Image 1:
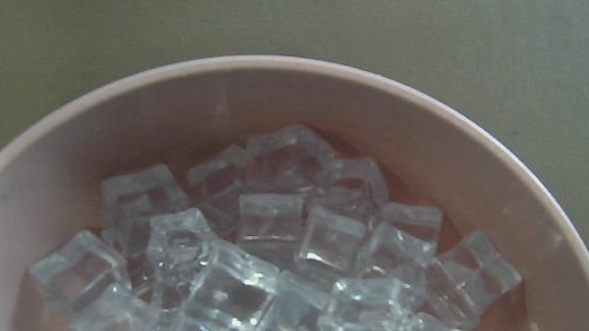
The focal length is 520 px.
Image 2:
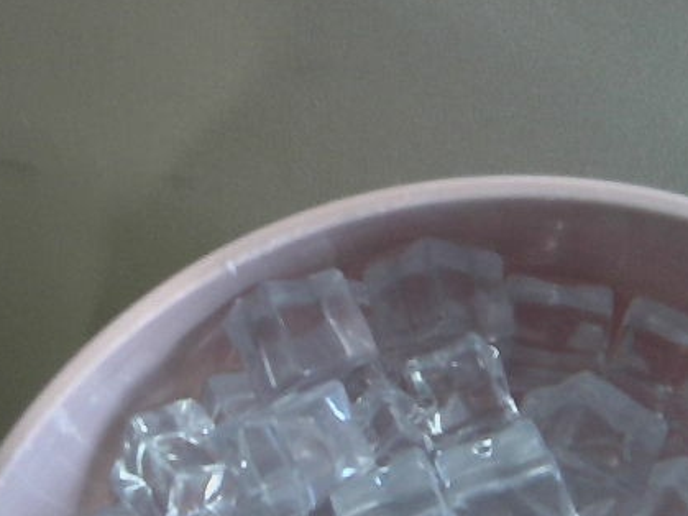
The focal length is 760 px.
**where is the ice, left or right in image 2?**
right

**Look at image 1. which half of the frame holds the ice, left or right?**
left

